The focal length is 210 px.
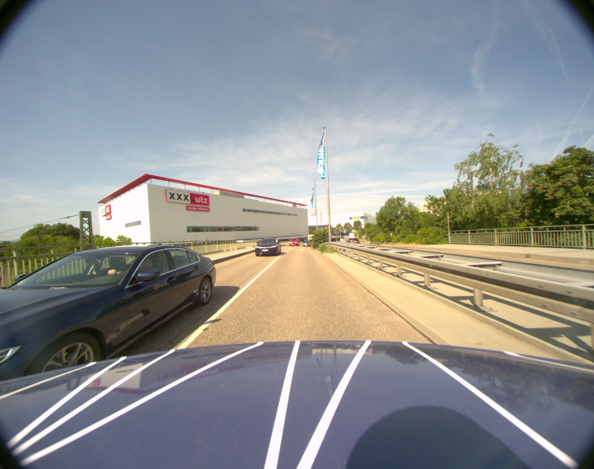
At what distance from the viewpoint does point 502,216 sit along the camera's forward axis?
1533 cm

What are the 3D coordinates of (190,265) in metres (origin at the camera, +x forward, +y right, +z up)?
(4.95, -2.56, -0.68)

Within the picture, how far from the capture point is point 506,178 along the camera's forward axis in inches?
630

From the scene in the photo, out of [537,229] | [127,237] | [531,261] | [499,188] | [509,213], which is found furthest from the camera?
[127,237]

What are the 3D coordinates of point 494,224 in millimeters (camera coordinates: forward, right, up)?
(15777, 14855, 934)

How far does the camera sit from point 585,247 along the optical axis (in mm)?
10474

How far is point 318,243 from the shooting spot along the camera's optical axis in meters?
27.9

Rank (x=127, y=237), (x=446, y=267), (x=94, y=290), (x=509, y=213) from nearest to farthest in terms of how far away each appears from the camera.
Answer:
(x=94, y=290), (x=446, y=267), (x=509, y=213), (x=127, y=237)

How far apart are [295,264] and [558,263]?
452 inches

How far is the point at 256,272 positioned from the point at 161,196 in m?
81.7

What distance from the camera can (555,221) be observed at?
12.0 meters

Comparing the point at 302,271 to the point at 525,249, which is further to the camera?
the point at 525,249

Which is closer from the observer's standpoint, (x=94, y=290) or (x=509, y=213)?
(x=94, y=290)

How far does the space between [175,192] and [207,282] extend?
8814cm

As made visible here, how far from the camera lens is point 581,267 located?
7692mm

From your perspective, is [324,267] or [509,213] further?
[509,213]

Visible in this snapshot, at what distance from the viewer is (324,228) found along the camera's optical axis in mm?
28417

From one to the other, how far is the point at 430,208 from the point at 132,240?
86.3 meters

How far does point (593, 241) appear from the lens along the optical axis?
1016cm

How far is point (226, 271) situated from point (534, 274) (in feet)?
39.3

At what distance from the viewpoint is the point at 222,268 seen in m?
11.9

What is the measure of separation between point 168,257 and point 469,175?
2009 cm

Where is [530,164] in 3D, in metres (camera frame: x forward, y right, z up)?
(14.38, 16.04, 4.94)
